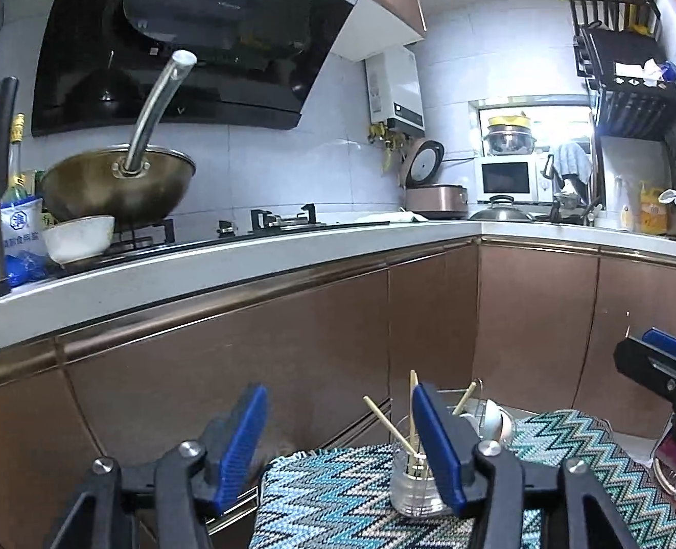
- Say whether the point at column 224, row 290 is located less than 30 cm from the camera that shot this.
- No.
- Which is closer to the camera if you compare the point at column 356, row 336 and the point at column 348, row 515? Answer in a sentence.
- The point at column 348, row 515 is closer to the camera.
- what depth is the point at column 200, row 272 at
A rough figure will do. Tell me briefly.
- Around 34 cm.
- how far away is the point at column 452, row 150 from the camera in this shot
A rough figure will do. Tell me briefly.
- Depth: 157 cm.
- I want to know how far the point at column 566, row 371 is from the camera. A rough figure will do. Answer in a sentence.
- I'd say 86 cm.
